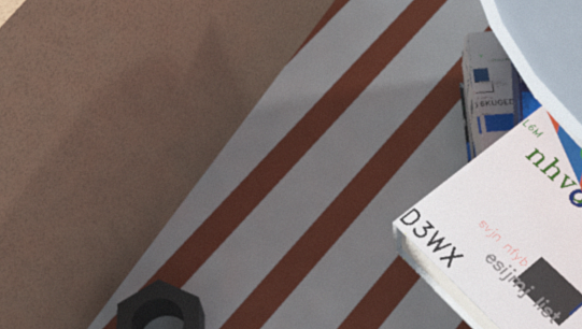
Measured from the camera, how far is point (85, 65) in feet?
1.236

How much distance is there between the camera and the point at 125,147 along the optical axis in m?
0.425

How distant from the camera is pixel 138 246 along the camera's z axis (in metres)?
0.472

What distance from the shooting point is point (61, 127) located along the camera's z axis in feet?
1.250

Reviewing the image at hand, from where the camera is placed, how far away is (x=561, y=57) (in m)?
0.292

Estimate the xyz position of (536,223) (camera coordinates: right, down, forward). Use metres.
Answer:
(0.081, 0.019, 0.373)

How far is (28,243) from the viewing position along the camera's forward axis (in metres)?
0.395

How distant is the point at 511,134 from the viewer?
392 millimetres

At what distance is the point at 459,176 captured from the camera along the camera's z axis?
1.262ft

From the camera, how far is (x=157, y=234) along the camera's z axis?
484 millimetres
